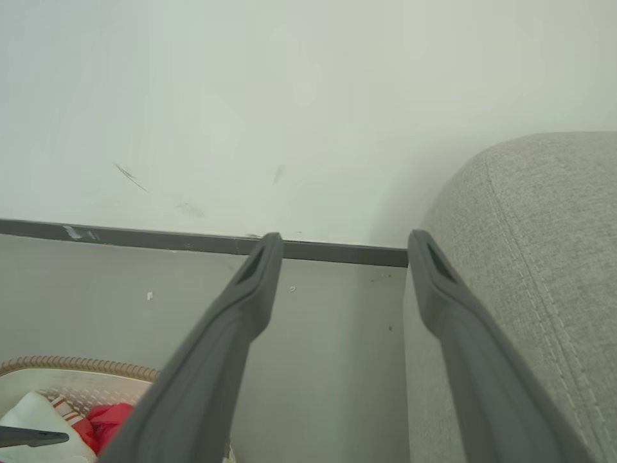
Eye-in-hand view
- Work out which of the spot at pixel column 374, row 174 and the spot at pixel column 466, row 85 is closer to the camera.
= spot at pixel column 466, row 85
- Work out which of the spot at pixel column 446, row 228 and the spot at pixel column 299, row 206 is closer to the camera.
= spot at pixel column 446, row 228
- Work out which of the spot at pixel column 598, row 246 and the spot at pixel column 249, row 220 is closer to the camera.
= spot at pixel column 598, row 246
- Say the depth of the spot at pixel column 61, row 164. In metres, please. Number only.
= 0.536
